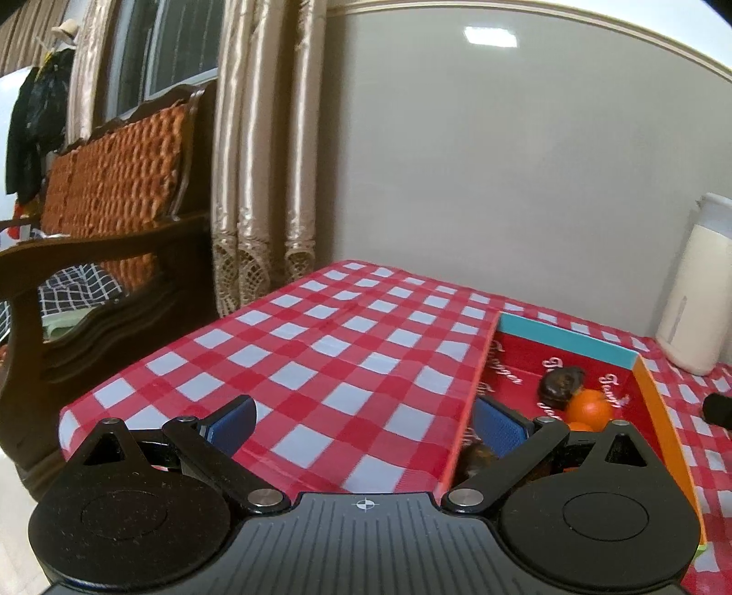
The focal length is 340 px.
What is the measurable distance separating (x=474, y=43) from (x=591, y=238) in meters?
0.396

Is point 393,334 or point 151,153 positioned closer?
point 393,334

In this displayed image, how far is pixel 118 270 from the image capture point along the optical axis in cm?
71.9

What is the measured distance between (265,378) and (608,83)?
0.661 metres

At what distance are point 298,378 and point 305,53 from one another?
574 millimetres

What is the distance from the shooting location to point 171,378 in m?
0.271

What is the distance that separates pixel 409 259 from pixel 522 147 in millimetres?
297

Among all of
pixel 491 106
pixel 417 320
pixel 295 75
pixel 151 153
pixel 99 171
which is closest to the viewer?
pixel 417 320

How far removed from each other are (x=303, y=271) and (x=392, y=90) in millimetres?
397

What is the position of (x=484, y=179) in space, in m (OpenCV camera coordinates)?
(0.202, -0.233, 0.525)

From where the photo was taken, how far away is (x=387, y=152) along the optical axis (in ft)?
1.922

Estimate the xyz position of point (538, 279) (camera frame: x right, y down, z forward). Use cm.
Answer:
(29.8, -6.5, 53.8)

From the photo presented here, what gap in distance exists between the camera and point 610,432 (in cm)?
7.8

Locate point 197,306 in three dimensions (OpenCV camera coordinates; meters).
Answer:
(-0.378, -0.023, 0.704)

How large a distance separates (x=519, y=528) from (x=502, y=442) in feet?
0.217

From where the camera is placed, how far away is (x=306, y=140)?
56.8cm

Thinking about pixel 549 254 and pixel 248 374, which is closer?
pixel 248 374

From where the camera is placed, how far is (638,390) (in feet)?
0.801

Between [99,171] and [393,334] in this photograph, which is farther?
[99,171]

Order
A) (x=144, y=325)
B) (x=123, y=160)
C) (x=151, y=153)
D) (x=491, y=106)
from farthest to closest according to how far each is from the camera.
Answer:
(x=123, y=160)
(x=151, y=153)
(x=144, y=325)
(x=491, y=106)

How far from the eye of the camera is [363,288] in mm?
510

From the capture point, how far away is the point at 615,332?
0.444 metres

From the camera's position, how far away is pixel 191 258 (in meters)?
0.660
